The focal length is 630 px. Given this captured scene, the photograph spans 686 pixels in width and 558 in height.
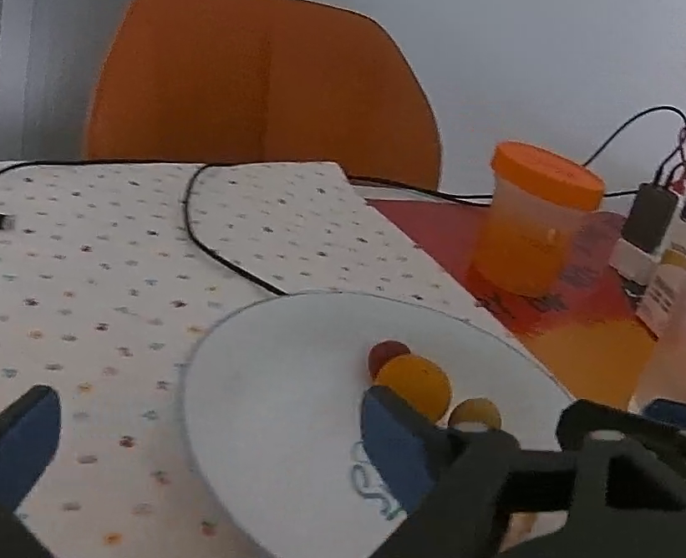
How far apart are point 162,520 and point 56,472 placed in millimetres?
50

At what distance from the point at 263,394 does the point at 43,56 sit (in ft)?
5.04

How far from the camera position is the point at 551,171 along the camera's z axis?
0.48 m

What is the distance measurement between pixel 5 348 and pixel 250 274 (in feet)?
0.55

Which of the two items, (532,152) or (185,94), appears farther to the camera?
(185,94)

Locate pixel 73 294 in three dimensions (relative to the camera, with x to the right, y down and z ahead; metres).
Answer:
(-0.159, 0.010, 0.345)

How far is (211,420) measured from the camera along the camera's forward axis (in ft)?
0.82

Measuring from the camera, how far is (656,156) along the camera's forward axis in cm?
85.7

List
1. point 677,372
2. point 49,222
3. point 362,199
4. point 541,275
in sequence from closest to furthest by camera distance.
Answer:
point 677,372 < point 49,222 < point 541,275 < point 362,199

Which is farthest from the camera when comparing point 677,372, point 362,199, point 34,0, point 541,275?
point 34,0

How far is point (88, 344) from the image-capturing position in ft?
1.02

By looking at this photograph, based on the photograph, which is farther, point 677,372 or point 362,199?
point 362,199

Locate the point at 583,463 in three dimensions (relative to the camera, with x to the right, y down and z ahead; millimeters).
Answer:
(39, 29, 91)

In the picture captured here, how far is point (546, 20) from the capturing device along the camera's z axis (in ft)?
3.28

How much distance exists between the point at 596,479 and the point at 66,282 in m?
0.34

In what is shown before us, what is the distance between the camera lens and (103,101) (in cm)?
62.4

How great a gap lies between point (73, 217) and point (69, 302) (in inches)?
4.45

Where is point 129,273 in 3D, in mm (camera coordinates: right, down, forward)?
(-136, -3, 381)

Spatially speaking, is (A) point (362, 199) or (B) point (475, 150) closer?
(A) point (362, 199)

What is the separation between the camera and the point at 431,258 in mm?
520

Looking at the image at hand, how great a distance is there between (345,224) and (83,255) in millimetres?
239

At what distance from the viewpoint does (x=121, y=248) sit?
0.41 m

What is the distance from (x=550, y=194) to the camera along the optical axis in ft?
1.55
